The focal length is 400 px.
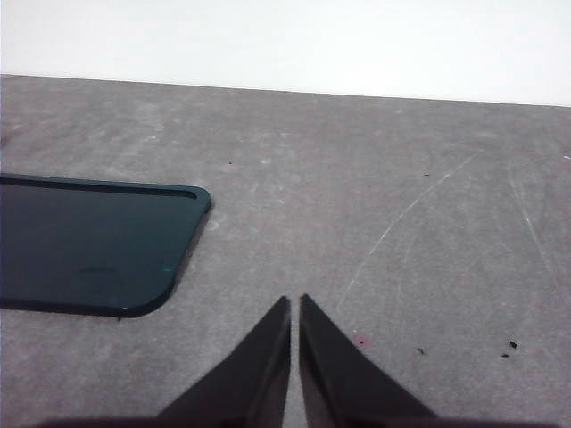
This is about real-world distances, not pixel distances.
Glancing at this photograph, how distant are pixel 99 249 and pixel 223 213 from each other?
0.108 meters

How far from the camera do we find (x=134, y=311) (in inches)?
10.52

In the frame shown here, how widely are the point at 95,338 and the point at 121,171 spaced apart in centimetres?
22.8

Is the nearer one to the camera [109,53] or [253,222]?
[253,222]

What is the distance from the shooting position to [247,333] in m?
0.260

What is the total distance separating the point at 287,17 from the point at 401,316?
0.524m

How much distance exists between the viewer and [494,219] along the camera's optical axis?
15.21 inches

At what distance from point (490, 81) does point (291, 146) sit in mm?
387

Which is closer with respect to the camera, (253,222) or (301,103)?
(253,222)

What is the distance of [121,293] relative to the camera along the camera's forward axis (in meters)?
0.278

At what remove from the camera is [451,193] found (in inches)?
16.73

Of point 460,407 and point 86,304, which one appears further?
point 86,304

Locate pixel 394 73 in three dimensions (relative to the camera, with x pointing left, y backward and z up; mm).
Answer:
(-169, -667, 231)

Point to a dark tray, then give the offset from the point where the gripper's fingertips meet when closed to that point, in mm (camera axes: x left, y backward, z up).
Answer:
(89, 258), offset (156, -186, -5)

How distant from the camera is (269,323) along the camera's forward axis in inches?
4.01

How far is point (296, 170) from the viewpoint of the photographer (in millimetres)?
454

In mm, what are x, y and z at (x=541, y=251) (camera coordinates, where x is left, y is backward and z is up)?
(-214, -348, -33)

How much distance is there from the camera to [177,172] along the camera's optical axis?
43.8cm
